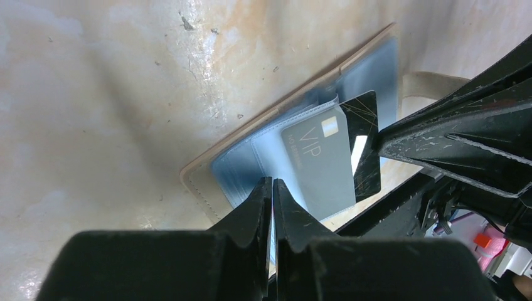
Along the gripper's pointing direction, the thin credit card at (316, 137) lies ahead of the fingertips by 20 millimeters.
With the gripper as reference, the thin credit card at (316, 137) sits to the right.
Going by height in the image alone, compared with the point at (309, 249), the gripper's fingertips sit higher.
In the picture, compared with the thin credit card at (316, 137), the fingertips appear lower.
